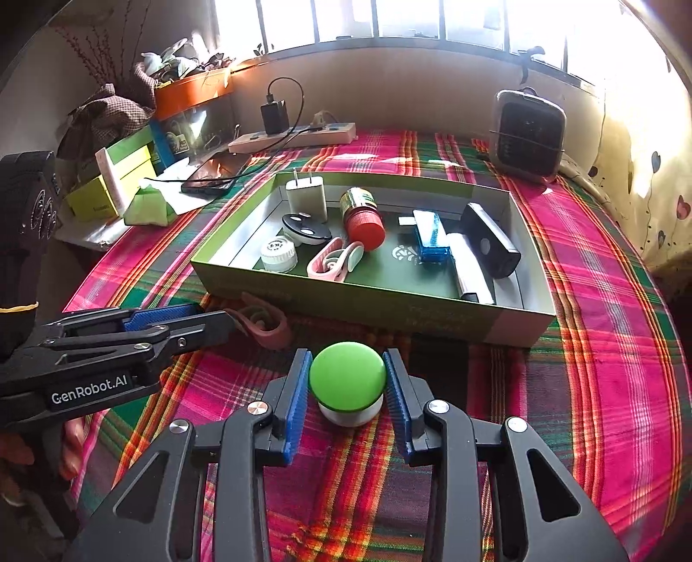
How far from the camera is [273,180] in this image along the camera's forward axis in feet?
0.847

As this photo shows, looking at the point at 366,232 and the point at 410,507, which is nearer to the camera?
the point at 410,507

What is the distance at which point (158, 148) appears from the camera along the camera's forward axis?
1.498 ft

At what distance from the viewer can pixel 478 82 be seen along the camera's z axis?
0.365m

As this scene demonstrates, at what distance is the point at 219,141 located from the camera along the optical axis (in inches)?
22.17

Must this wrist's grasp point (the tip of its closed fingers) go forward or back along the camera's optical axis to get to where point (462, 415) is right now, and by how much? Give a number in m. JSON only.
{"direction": "back", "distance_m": 0.058}

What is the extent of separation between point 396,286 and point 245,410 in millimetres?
135

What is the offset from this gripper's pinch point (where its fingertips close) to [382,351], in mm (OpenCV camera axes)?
(21, -1, 23)

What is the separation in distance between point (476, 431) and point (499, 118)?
0.393 m

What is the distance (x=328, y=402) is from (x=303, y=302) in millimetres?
75

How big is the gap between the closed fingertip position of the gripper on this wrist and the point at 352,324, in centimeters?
4.0

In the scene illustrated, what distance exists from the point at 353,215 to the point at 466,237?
0.307 feet

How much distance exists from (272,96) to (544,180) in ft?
1.659

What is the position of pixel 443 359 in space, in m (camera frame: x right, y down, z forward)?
(0.058, 0.040, 0.144)

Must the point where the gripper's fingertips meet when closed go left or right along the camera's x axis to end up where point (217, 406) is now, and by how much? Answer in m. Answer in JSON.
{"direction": "left", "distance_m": 0.076}

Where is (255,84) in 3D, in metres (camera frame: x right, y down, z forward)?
(-0.226, -0.524, 0.499)

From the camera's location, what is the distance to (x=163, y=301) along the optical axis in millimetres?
197

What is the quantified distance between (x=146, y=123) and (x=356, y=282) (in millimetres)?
617

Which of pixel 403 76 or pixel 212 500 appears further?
pixel 403 76

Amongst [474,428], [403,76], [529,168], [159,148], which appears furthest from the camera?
[159,148]

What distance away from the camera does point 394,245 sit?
213mm

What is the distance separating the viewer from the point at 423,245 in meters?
0.187

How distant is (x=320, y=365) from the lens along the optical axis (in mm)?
111

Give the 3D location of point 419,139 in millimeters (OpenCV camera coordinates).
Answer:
(142, -284, 429)

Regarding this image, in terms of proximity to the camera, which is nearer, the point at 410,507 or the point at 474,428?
the point at 474,428

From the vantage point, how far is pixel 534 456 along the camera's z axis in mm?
50

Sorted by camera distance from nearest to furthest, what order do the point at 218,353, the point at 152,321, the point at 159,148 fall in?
the point at 152,321 → the point at 218,353 → the point at 159,148
